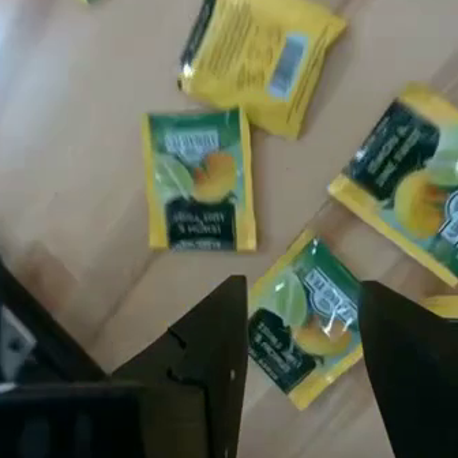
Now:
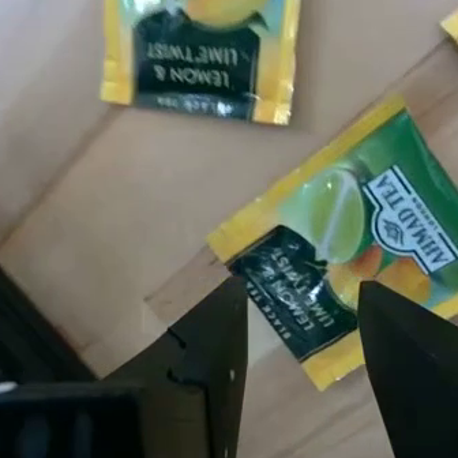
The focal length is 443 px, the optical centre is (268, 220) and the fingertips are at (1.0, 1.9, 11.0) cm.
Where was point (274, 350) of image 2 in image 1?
[269, 389]
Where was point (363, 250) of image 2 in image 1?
[308, 316]
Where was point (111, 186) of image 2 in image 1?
[158, 297]
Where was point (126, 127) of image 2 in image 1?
[165, 261]
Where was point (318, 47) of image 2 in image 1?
[265, 206]
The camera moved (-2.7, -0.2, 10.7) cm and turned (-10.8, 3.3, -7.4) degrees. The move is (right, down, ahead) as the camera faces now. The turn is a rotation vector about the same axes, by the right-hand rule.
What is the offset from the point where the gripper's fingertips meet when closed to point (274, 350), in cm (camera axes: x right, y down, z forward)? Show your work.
Same point in image 1: (269, 389)
Lens distortion: small
With the camera's turn undone = (269, 389) rotated by (10.8, -3.3, 7.4) degrees = (229, 296)
Disparity in y = 296 - 350 = -54 px
Pixels from centre = 296 - 220 = 76 px
Depth = (focal length * move down - pixels from centre * move ahead) / disparity = (443 * (-0.2) - 76 * 10.7) / (-54) = (-88.6 - 813.2) / (-54) = -901.8 / (-54) = 16.7 cm
Right of the camera = (x - centre x) * depth / focal length = (274 - 268) * 16.7 / 443 = 0.2 cm
Down from the camera = (y - centre y) * depth / focal length = (350 - 220) * 16.7 / 443 = 4.9 cm
Offset = (right, down, depth) - fingertips = (0.2, 4.9, 16.7) - (1.0, 1.9, 11.0) = (-0.8, 3.0, 5.7) cm
Between the fingers? no
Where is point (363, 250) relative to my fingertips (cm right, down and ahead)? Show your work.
Same point in image 1: (308, 316)
Lens distortion: small
With the camera's turn undone = (308, 316) rotated by (10.8, -3.3, 7.4) degrees = (275, 234)
Disparity in x = 275 - 363 = -88 px
Pixels from centre = 275 - 268 = 7 px
Depth = (focal length * move right - pixels from centre * move ahead) / disparity = (443 * (-2.7) - 7 * 10.7) / (-88) = (-1196.1 - 74.9) / (-88) = -1271 / (-88) = 14.4 cm
Right of the camera = (x - centre x) * depth / focal length = (363 - 268) * 14.4 / 443 = 3.1 cm
Down from the camera = (y - centre y) * depth / focal length = (250 - 220) * 14.4 / 443 = 1.0 cm
Offset = (right, down, depth) - fingertips = (3.1, 1.0, 14.4) - (1.0, 1.9, 11.0) = (2.1, -0.9, 3.4) cm
Between the fingers? no
